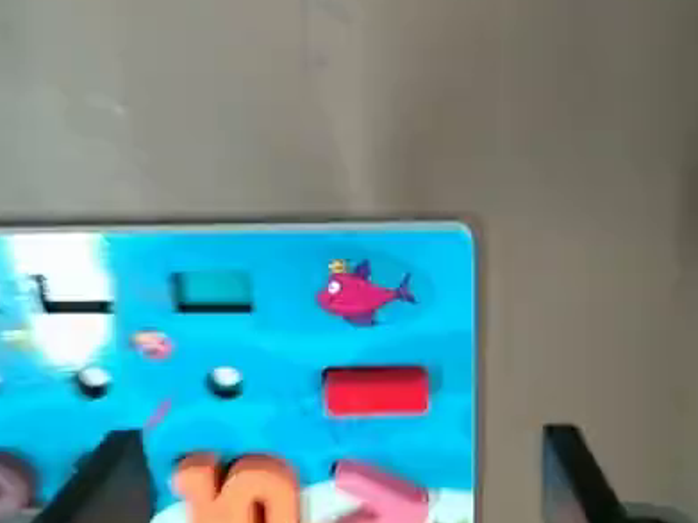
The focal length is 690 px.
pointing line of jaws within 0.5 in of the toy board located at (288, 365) no
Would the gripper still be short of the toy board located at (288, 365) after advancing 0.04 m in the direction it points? yes
